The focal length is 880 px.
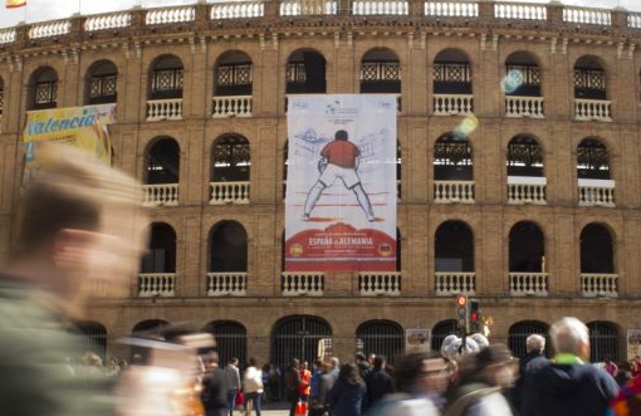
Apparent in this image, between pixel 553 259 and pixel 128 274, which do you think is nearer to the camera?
pixel 128 274

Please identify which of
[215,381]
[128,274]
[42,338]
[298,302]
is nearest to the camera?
[42,338]

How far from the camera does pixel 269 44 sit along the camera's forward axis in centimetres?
3166

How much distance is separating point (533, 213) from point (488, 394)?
1043 inches

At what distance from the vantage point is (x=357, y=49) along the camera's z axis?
31209mm

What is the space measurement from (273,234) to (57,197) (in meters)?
28.4

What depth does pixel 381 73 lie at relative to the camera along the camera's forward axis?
31.8 meters

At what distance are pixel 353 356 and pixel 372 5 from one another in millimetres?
12511

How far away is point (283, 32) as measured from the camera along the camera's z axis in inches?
1240

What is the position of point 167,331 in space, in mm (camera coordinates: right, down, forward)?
(-981, 796, 5786)

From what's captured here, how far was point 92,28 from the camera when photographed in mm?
33607

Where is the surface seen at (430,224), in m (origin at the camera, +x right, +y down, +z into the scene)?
(3.81, 0.56, 30.07)

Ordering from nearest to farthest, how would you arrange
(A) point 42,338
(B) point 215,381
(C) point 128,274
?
(A) point 42,338 → (C) point 128,274 → (B) point 215,381

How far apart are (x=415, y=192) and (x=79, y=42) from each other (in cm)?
1383

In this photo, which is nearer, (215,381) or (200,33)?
(215,381)

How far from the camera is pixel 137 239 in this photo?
2.25 meters

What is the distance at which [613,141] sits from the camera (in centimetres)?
3102

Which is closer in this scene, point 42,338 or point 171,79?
point 42,338

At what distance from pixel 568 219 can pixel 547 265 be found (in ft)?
5.92

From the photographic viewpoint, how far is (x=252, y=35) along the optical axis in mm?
31825

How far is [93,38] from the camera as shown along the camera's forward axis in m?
33.3

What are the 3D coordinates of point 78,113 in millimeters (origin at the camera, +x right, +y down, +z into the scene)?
(-8647, -3397, 32344)

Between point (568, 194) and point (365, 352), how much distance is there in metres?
9.07
